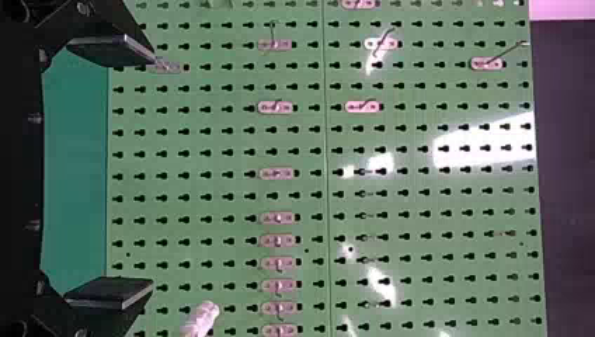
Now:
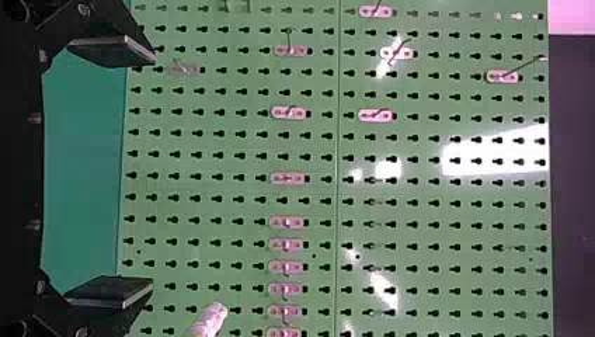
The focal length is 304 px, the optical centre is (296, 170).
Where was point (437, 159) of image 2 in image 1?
[425, 148]
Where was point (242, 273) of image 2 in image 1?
[234, 271]
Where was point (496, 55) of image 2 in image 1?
[479, 42]
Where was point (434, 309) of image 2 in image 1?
[428, 298]
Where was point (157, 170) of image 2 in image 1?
[144, 171]
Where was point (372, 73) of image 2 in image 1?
[358, 65]
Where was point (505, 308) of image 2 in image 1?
[498, 293]
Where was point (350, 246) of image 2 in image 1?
[342, 239]
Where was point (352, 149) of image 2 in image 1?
[341, 141]
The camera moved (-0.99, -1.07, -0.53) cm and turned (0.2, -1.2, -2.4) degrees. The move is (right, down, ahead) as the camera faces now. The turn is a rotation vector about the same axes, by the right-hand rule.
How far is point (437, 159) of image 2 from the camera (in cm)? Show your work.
In image 1: (425, 148)
Lens distortion: small
With the camera's turn undone = (425, 148) rotated by (-0.2, 1.2, 2.4) degrees = (433, 154)
Parallax in y = 154 − 159 = -5 px, too small to triangulate
Depth by eye ≈ 71.1 cm
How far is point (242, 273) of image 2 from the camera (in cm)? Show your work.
In image 1: (234, 271)
Lens distortion: small
With the camera's turn undone = (234, 271) rotated by (-0.2, 1.2, 2.4) degrees = (236, 269)
Parallax in x = 236 − 242 = -6 px, too small to triangulate
Depth by eye ≈ 68.6 cm
